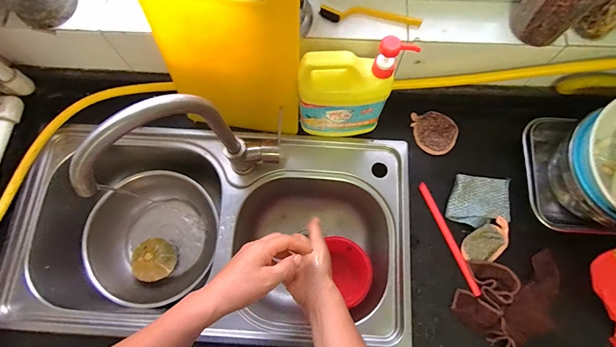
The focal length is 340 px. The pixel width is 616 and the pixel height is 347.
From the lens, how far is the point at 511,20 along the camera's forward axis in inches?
21.60

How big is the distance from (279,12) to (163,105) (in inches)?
8.03

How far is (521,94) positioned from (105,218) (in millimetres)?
889

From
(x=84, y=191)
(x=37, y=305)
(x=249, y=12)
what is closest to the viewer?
(x=84, y=191)

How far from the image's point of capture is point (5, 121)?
0.599m

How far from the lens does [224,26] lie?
50.1cm

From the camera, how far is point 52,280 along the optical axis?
661mm

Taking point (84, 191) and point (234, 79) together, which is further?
point (234, 79)

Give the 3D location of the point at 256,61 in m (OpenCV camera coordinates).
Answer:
(-0.084, -0.183, 0.559)

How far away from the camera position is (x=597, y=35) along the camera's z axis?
0.524m

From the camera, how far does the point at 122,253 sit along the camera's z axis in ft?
2.476

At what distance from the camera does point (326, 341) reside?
17.33 inches

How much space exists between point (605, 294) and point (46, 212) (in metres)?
0.998

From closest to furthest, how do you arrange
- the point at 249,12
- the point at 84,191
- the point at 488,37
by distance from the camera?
the point at 84,191 < the point at 249,12 < the point at 488,37

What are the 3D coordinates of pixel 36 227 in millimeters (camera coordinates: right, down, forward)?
(-518, 103, 654)

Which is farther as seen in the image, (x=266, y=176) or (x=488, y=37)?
(x=266, y=176)

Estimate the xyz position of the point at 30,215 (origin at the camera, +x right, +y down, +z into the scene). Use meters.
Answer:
(-0.523, 0.080, 0.646)

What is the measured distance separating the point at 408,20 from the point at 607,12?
280 millimetres

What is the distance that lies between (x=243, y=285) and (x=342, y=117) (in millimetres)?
319

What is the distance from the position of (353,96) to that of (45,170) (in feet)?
2.002

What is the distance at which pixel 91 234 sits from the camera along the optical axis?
0.735m

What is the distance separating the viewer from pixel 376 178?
0.670 metres

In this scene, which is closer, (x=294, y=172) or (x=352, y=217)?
(x=294, y=172)
